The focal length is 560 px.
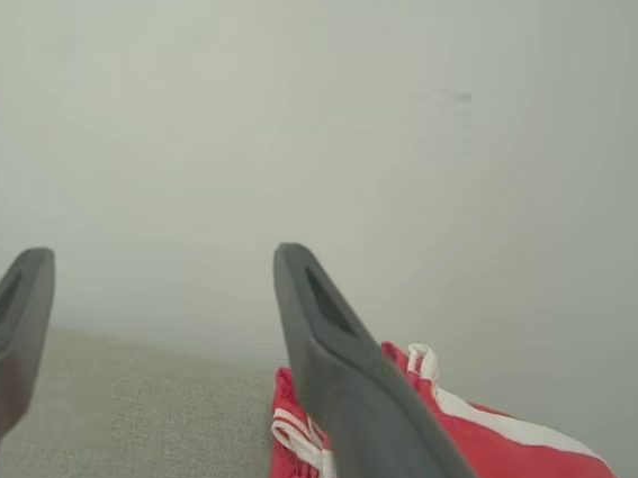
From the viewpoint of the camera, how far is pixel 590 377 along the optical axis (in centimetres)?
61.3

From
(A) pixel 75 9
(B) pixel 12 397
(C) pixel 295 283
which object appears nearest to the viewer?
(B) pixel 12 397

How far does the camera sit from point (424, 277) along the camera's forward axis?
55.5 centimetres

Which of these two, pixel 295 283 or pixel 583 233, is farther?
pixel 583 233

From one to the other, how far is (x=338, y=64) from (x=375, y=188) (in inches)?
4.45

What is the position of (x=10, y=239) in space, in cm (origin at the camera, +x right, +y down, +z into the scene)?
(-29.6, -0.1, 48.8)

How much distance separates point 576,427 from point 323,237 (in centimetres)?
33.7

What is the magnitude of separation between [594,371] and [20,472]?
54.7 centimetres

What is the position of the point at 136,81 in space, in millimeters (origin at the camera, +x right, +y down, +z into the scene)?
(-154, -137, 455)

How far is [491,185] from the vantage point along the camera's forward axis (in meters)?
0.531

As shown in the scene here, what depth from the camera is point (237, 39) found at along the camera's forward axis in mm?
457

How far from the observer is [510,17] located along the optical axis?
1.588 ft

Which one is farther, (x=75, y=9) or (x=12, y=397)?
(x=75, y=9)

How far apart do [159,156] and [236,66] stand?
10.3 cm

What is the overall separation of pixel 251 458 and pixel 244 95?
295mm

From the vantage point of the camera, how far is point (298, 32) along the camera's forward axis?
1.517 feet

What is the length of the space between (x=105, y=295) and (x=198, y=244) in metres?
0.111

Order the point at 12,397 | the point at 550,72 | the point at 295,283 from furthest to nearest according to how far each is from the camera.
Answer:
the point at 550,72 > the point at 295,283 > the point at 12,397

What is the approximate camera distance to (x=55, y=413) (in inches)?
11.75

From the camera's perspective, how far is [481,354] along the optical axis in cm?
59.1

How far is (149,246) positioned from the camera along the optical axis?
510 mm

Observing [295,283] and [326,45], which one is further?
[326,45]

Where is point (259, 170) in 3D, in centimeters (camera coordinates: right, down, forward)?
(-5.3, -6.2, 49.8)
